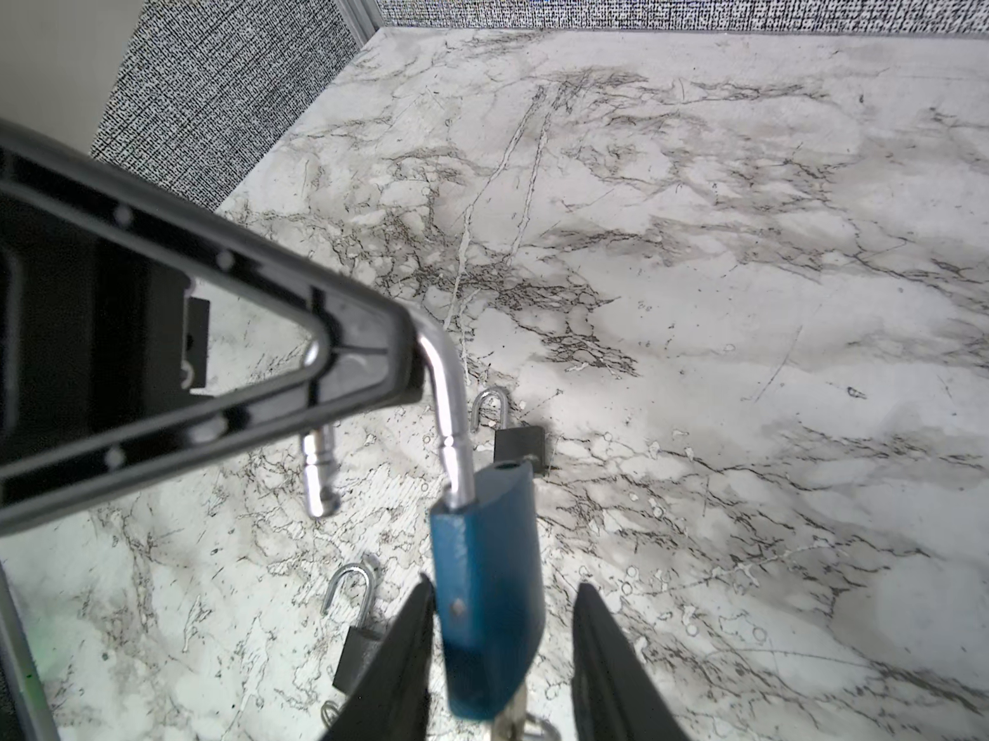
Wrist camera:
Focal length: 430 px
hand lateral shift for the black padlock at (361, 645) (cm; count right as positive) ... -8
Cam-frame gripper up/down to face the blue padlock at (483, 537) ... up
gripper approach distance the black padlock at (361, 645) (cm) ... 8
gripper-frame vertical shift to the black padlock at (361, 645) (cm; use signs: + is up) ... -15
